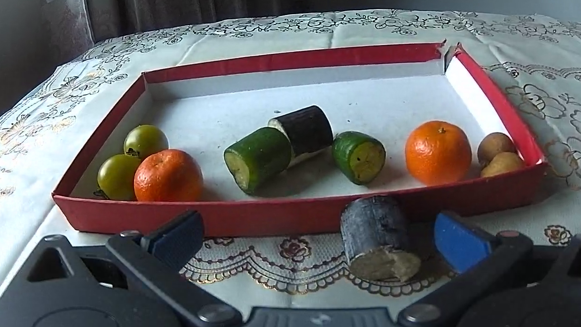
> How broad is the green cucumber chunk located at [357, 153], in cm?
3.5
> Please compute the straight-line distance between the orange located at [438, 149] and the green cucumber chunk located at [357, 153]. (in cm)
4.8
